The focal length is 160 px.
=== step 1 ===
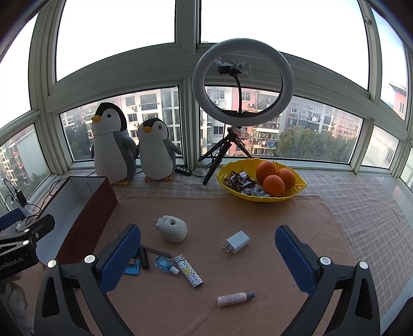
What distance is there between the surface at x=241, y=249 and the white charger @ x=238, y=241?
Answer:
2.5 cm
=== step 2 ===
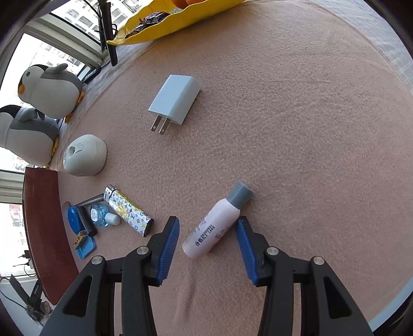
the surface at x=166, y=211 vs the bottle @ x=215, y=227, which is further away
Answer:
the surface at x=166, y=211
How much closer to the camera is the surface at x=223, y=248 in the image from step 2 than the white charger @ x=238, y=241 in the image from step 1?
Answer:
19.9 cm
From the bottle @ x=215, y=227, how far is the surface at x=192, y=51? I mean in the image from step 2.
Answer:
20.4 cm
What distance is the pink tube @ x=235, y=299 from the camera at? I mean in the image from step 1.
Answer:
22.0 cm
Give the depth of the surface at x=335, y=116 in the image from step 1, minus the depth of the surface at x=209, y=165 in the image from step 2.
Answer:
36.9 cm
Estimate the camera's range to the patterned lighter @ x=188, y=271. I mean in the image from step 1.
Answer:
27.6 cm
